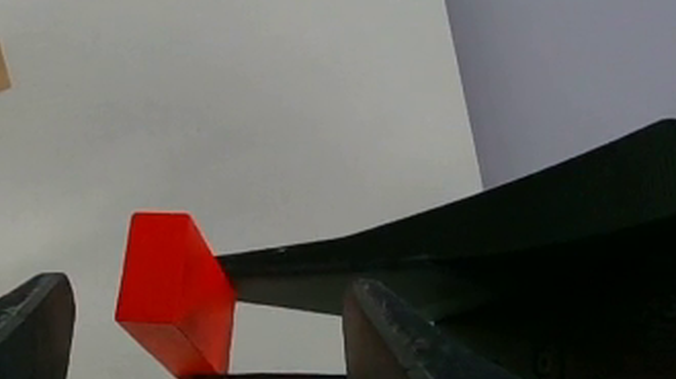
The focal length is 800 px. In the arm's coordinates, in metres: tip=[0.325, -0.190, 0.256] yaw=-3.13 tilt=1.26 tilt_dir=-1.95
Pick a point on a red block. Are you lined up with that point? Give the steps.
Red block: pixel (175, 293)
Where the gripper would land if lowered vertically: (137, 298)
Error right in the image ~ 0.004 m
Error up in the image ~ 0.001 m
Image right, in the arm's axes = (cos(yaw), sin(yaw)) = (cos(-3.13), sin(-3.13)) = (-1.000, -0.012)
Image up, in the arm's axes = (-sin(yaw), cos(yaw)) = (0.012, -1.000)
Move = error right * image right + error up * image up = 0.004 * (-1.000, -0.012) + 0.001 * (0.012, -1.000) = (-0.004, -0.001) m
Goal = tip + move = (0.325, -0.190) + (-0.004, -0.001) = (0.321, -0.191) m
Distance to move = sqrt((-0.004)**2 + (-0.001)**2) = 0.004 m
Lined up (within 0.02 m)? 0.004 < 0.02, so yes
